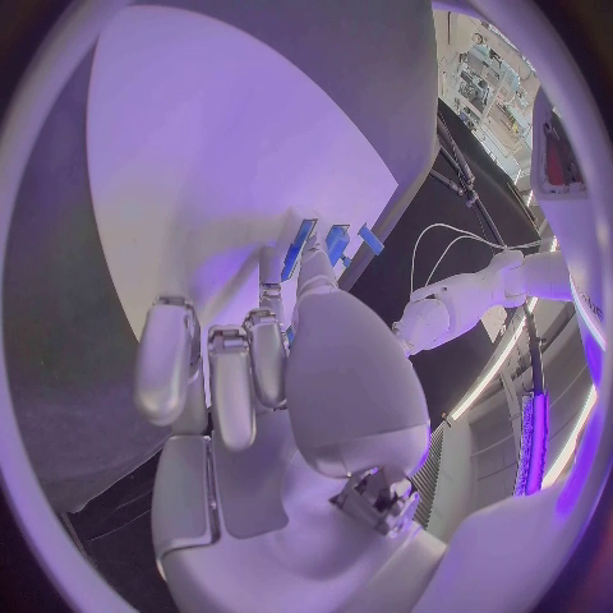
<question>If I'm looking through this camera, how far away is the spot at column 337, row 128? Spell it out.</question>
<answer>Eighty-nine millimetres</answer>
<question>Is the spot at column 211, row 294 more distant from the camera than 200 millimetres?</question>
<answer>Nope</answer>
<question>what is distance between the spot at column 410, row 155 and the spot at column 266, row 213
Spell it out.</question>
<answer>Two hundred eighty-five millimetres</answer>
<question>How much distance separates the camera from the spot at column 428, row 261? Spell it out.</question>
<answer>Five hundred ninety millimetres</answer>
